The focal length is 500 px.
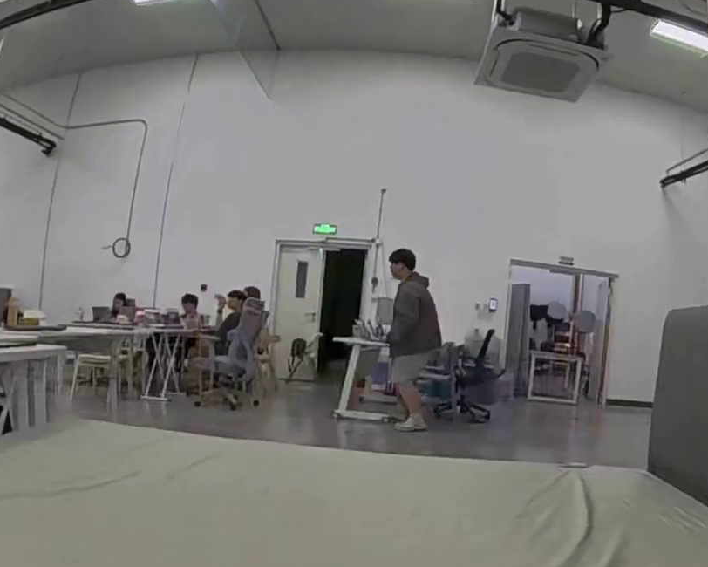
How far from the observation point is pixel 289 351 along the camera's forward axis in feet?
23.843

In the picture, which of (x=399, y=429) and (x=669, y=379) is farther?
(x=399, y=429)

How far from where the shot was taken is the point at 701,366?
1022mm

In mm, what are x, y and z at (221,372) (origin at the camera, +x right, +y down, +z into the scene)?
(-1345, 842, 4880)

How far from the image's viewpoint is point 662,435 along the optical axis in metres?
1.170

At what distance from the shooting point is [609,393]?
671.5 centimetres

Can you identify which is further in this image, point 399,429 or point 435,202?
point 435,202

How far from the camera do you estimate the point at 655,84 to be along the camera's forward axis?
6646 millimetres

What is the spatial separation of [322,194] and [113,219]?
353.4cm

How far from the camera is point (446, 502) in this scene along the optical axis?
96.2cm

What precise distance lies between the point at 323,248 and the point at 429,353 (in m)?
3.505

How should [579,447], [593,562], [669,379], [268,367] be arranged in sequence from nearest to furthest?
[593,562] < [669,379] < [579,447] < [268,367]

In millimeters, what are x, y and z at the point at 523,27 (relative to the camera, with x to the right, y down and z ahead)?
(1230, -2148, 3608)

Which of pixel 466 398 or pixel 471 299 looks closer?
pixel 466 398

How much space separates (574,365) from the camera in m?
6.941

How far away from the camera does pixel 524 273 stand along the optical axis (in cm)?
715.1

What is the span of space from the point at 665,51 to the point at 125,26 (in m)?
8.035

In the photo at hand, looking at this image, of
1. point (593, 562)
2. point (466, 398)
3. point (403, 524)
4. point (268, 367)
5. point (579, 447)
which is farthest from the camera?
point (268, 367)

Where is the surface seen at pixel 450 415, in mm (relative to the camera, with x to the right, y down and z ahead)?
(984, 1360, 4926)

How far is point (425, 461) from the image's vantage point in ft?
4.294

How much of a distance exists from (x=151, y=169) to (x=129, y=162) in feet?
1.598

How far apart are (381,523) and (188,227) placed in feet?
24.502

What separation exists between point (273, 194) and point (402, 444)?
4.977 meters
